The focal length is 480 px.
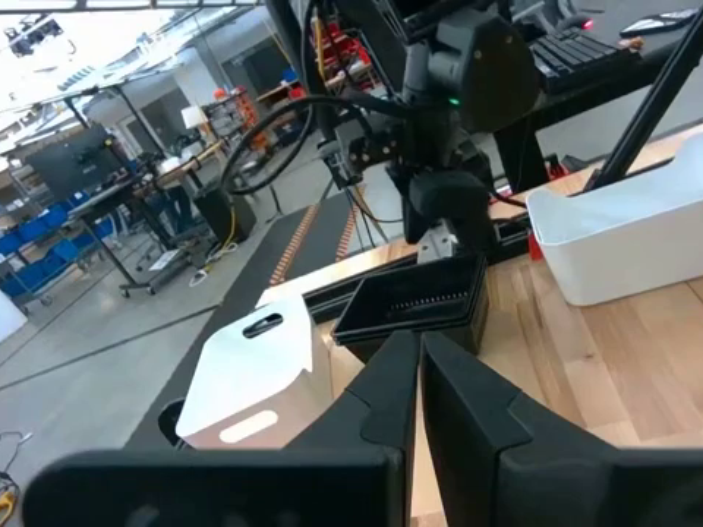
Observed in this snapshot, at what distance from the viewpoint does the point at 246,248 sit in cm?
411.6

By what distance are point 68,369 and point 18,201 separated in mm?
2161

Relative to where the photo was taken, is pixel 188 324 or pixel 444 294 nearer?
pixel 444 294

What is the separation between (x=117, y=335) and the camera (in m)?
3.765

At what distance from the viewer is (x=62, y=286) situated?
549.6cm

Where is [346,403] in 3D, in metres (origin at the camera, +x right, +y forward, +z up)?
(-0.001, 0.070, -0.021)

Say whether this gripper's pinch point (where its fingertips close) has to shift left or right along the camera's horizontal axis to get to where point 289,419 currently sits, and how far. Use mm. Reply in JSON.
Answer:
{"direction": "left", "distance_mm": 74}

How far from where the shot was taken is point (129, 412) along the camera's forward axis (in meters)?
2.648

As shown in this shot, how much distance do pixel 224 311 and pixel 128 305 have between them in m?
1.651

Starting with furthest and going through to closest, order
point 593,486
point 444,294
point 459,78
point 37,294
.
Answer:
point 37,294, point 444,294, point 459,78, point 593,486

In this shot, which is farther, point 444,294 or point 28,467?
point 28,467

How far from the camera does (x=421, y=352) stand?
0.093m

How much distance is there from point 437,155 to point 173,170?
419.1 centimetres

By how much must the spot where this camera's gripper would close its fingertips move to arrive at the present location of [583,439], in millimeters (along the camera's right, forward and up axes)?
(14, -51, -2)

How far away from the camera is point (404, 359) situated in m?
0.087

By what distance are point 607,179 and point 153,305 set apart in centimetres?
403.4

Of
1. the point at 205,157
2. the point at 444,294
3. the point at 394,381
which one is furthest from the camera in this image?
the point at 205,157

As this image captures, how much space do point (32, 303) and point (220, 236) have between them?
8.914 ft

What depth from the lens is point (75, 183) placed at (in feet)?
13.357

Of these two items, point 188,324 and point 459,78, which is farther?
point 188,324

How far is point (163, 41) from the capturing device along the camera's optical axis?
4691mm

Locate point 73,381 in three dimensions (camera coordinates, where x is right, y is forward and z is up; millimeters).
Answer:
(-1958, 3420, -834)

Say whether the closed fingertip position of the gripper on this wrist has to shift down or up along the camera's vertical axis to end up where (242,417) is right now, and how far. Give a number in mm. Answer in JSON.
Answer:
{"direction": "down", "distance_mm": 125}

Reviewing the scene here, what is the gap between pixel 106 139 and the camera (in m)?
4.147

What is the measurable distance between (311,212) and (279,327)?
3560 mm

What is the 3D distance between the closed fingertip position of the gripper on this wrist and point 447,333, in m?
0.352

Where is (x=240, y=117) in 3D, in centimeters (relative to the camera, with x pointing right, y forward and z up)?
(-111.8, 488.9, 148.0)
